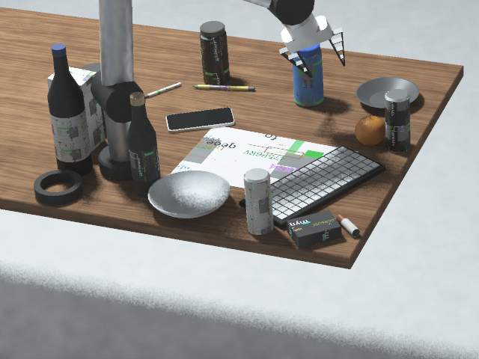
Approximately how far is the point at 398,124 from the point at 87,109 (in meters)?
0.676

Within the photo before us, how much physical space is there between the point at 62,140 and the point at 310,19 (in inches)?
23.11

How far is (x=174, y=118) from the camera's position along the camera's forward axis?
397.8 centimetres

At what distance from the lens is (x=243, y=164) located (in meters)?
3.804

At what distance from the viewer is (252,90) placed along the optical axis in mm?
4070

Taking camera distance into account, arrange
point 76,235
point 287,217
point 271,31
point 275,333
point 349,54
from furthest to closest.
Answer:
point 271,31
point 76,235
point 275,333
point 349,54
point 287,217

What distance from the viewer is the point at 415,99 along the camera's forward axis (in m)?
3.990

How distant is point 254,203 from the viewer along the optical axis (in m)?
3.525

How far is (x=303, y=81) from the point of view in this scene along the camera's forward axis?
3.955 meters

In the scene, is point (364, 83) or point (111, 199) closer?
point (111, 199)

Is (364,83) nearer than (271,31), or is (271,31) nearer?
(364,83)

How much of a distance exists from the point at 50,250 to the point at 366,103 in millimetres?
1545

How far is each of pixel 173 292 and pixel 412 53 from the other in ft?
5.047

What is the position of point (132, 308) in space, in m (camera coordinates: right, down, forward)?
(-0.298, 0.361, 4.922)

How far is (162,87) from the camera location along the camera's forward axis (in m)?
4.119

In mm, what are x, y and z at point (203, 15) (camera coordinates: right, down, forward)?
(-132, -598, 6420)

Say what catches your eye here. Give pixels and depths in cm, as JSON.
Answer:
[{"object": "pen", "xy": [163, 90], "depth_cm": 409.6}, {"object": "box", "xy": [313, 229], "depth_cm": 352.6}]

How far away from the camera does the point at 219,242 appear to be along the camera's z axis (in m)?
3.590
